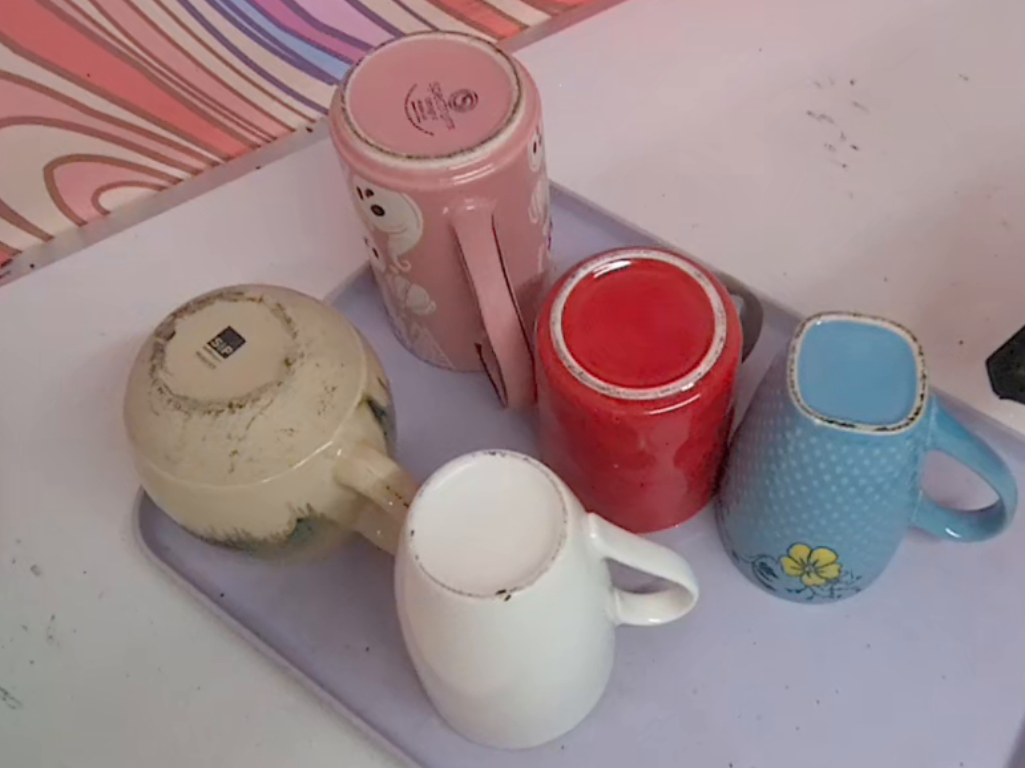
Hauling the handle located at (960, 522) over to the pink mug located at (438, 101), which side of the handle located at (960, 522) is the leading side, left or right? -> left
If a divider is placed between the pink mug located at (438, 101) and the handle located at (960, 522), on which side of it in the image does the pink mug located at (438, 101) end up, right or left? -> left
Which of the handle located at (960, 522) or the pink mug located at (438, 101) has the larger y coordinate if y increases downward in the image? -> the handle
